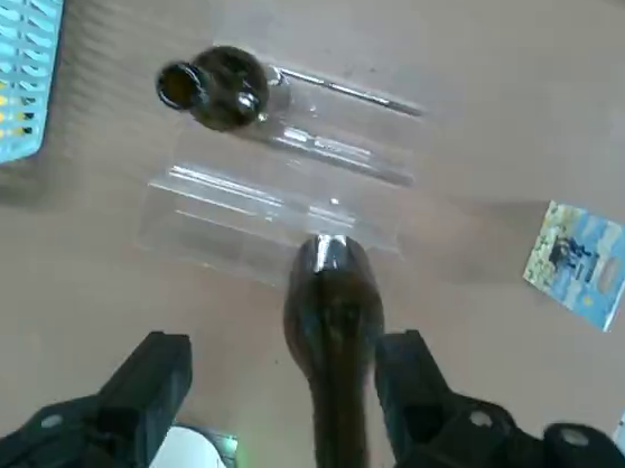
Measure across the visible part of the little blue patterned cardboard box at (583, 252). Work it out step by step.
Real span ≈ 11.9 cm
Endpoints: (562, 303), (600, 216)
Span in pixels = √((600 − 562)² + (303 − 216)²) = 95 px
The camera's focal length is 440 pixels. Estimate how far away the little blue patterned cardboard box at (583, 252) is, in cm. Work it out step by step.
Distance = focal length × real span / span in pixels = 440 × 11.9 / 95 = 55.1 cm
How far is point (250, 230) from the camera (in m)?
0.624
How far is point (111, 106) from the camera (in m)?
0.590
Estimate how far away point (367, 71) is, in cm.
58.0
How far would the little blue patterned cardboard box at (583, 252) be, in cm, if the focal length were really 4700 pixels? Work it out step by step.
Distance = focal length × real span / span in pixels = 4700 × 11.9 / 95 = 588.7 cm
